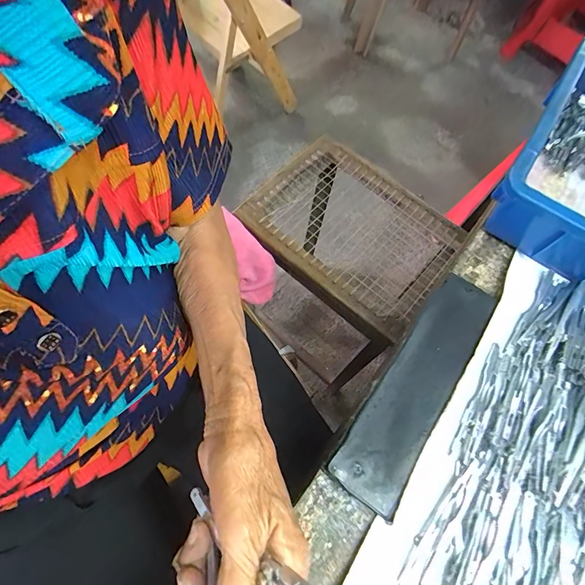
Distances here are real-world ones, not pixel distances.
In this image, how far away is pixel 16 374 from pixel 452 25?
2.560 m

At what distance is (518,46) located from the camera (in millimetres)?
2019

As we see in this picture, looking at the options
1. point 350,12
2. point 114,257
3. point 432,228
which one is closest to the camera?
point 114,257

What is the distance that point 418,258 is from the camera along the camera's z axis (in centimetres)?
59.1

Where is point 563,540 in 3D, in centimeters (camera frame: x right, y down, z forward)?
(19.4, 17.8, 26.8)

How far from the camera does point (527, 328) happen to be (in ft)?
1.105

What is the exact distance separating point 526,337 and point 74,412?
1.197 feet

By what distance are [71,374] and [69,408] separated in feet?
0.117

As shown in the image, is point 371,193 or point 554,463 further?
point 371,193

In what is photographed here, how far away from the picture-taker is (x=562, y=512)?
273mm

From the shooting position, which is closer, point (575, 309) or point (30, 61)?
point (30, 61)

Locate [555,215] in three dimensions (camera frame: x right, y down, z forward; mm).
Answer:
(221, -64, 315)

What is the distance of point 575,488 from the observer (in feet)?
0.906

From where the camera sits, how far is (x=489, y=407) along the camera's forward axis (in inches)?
12.12

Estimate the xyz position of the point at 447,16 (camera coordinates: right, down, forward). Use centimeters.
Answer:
(86.6, -154.3, 209.2)

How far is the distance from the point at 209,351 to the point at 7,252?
130 mm

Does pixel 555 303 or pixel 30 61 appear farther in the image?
pixel 555 303

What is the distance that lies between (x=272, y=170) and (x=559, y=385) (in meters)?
1.188

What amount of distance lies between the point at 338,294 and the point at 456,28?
2156 mm

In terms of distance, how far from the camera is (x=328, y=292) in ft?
1.811

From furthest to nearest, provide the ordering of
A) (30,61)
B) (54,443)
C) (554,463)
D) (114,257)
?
(554,463) → (54,443) → (114,257) → (30,61)

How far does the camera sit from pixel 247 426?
0.208 metres

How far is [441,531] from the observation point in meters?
0.271
